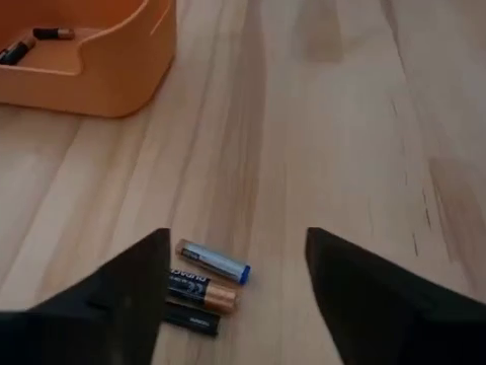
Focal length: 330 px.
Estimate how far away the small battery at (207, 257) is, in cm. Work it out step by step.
Actual span: about 4.4 cm
Opposite edges: (177, 244), (248, 276)
Span in the image = sqrt((248 - 177)^2 + (276 - 244)^2) = 78 px
Distance = focal length * actual span / span in the image = 330 * 4.4 / 78 = 18.6 cm
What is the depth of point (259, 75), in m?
0.282
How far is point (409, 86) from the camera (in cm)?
25.7
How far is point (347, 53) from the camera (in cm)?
28.9
